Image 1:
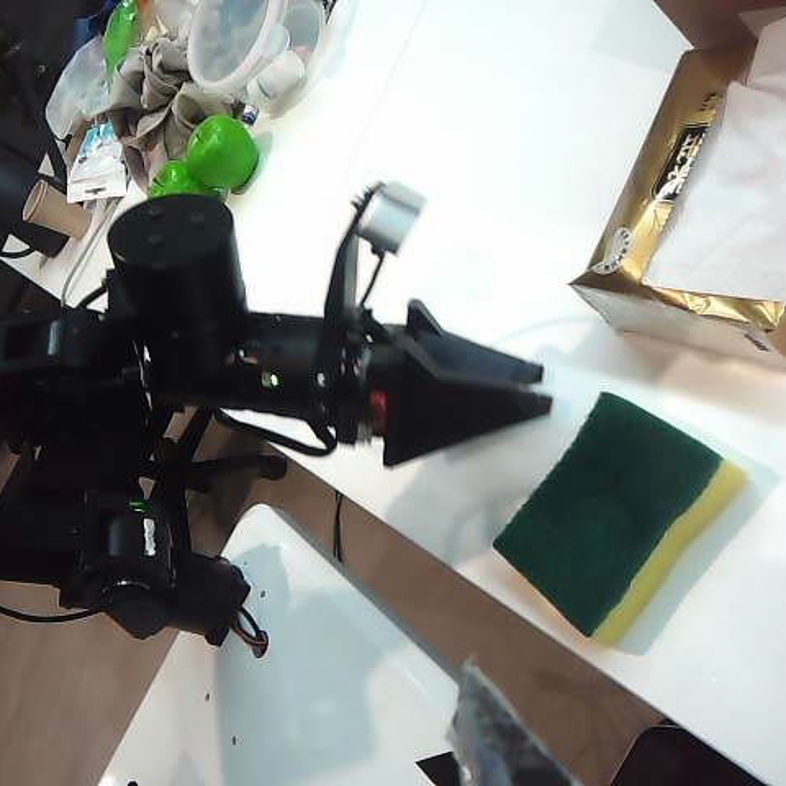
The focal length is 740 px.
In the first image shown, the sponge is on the right.
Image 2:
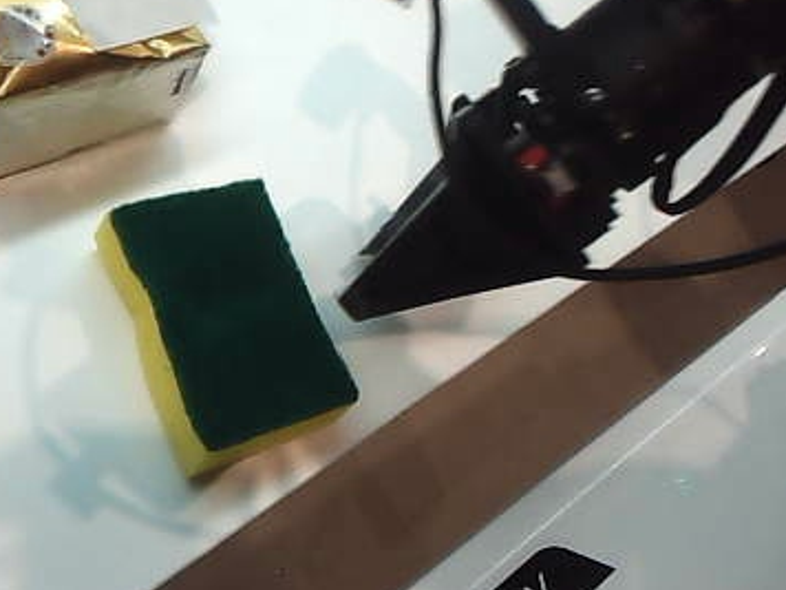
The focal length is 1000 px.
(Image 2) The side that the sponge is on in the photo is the left.
